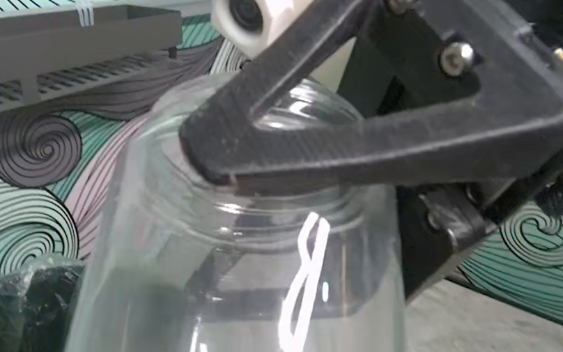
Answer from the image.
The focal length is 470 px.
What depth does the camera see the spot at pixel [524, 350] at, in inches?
24.7 in

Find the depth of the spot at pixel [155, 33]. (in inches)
20.0 in

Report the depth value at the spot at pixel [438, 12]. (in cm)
11.5 cm

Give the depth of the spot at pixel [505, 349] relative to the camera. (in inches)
24.7 in

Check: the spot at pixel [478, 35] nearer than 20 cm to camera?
Yes

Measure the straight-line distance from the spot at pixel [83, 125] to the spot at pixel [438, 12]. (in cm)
61.8 cm

